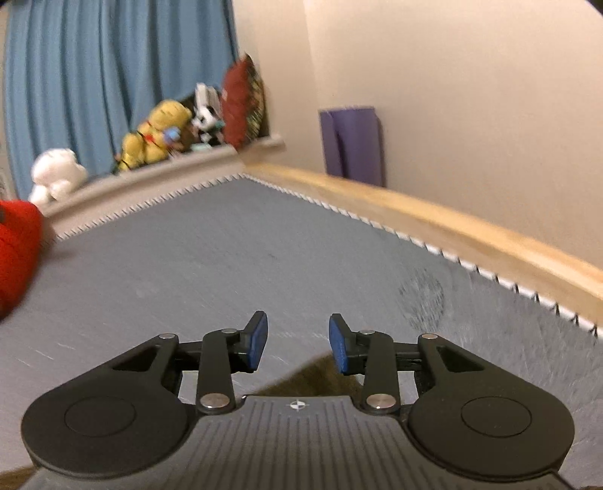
The depth of the point at (433, 119) is 0.739 metres.
As for the bedspread located at (263, 256) and the cushion located at (241, 101), the farther away is the cushion.
From the camera's viewpoint, the closer of the wooden bed rail located at (433, 222) and the pants located at (320, 377) is the pants.
Along the camera's viewing axis, the point at (337, 273) is 0.370 metres out.
